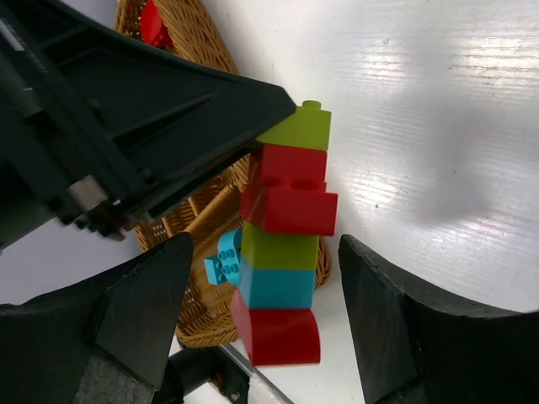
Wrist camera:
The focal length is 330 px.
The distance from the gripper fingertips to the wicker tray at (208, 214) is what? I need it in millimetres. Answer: About 199mm
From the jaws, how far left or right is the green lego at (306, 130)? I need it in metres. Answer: Right: 0.019m
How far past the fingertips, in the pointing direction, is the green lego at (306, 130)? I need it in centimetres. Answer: About 4.0cm
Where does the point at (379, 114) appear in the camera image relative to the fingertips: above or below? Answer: Above
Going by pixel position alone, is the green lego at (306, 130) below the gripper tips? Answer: No
